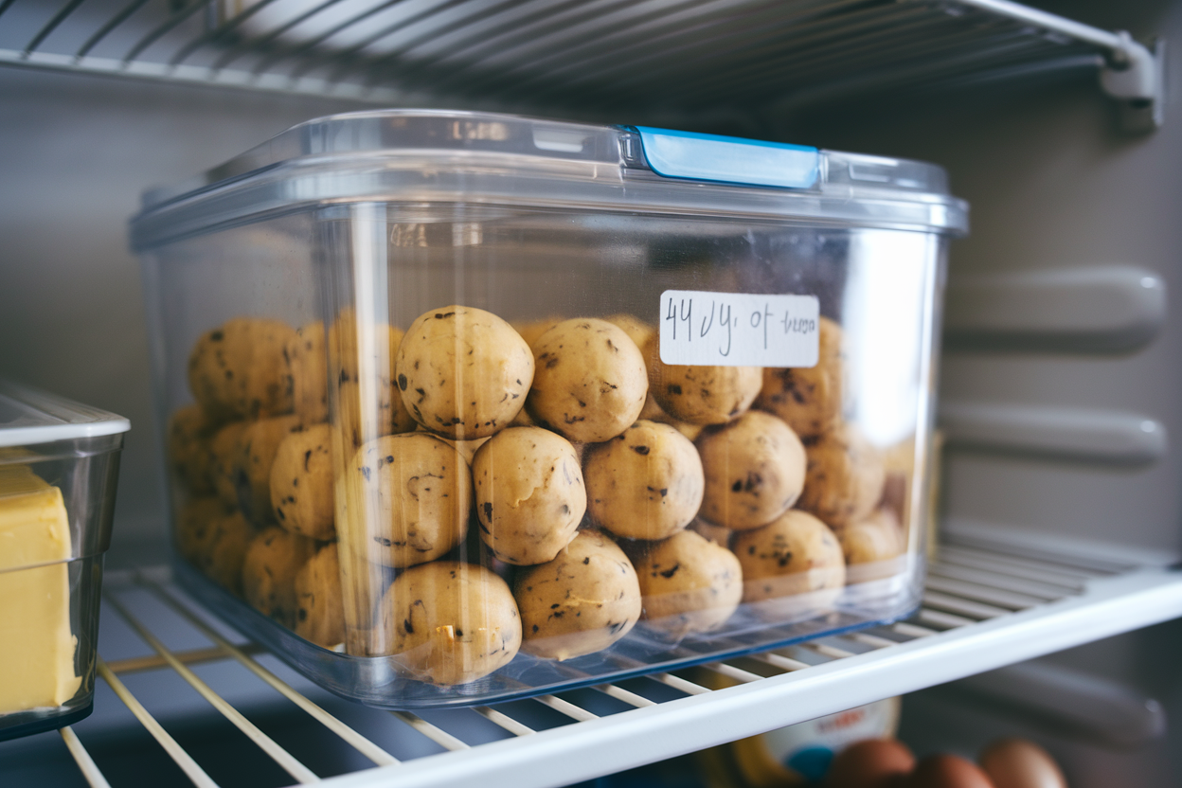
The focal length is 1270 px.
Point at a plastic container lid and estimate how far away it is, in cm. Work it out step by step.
Pixel: (551, 175)
Opposite edges: (149, 192), (947, 181)
Span in pixels = √((947 - 149)² + (192 - 181)²) = 798 px
Actual span ≈ 25.0 cm
Distance = focal length · actual span / span in pixels = 1270 · 25.0 / 798 = 39.8 cm
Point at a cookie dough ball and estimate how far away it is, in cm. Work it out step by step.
Pixel: (452, 621)
Opposite edges: (382, 602), (520, 641)
Span in pixels = √((520 - 382)² + (641 - 602)²) = 143 px
Actual span ≈ 4.3 cm
Distance = focal length · actual span / span in pixels = 1270 · 4.3 / 143 = 38.2 cm
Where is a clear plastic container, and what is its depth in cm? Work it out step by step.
Pixel: (545, 394)
Opposite edges: (161, 405), (929, 387)
Span in pixels = √((929 - 161)² + (405 - 387)²) = 768 px
Actual span ≈ 24.7 cm
Distance = focal length · actual span / span in pixels = 1270 · 24.7 / 768 = 40.8 cm
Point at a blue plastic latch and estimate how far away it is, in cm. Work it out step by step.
Pixel: (729, 157)
Opposite edges: (644, 148), (816, 169)
Span in pixels = √((816 - 644)² + (169 - 148)²) = 173 px
Actual span ≈ 5.6 cm
Distance = focal length · actual span / span in pixels = 1270 · 5.6 / 173 = 41.1 cm
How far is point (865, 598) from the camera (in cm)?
47.2
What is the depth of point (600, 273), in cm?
40.3
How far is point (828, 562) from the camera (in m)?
0.454
